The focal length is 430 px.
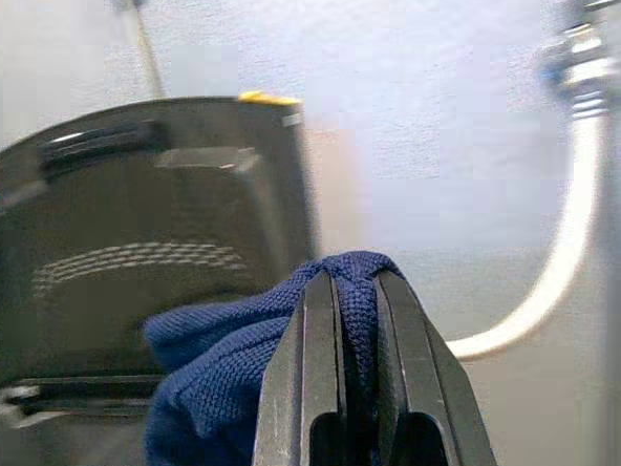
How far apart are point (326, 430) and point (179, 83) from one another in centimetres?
52.5

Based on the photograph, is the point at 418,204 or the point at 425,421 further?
the point at 418,204

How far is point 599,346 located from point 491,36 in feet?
1.10

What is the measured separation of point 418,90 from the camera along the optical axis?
0.44 m

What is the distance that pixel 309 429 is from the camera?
6.4cm

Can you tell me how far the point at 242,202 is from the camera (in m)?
0.39

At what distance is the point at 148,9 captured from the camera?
52.4 cm

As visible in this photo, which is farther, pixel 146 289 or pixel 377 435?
pixel 146 289

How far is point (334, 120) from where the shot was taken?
46.6 cm

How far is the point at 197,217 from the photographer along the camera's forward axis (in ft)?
1.35

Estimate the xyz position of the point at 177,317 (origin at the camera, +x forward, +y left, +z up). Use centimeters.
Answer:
(12.9, 4.0, -2.6)

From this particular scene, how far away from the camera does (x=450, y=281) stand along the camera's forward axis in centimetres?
46.9

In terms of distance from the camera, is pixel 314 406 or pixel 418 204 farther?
pixel 418 204

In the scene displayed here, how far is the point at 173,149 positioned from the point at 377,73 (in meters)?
0.23

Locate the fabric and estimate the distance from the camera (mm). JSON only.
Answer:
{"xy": [233, 388], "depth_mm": 94}

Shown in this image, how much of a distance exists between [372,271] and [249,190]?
11.78 inches

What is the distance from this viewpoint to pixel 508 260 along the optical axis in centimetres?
45.1

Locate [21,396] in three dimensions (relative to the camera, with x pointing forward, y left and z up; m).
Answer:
(0.469, 0.320, -0.181)
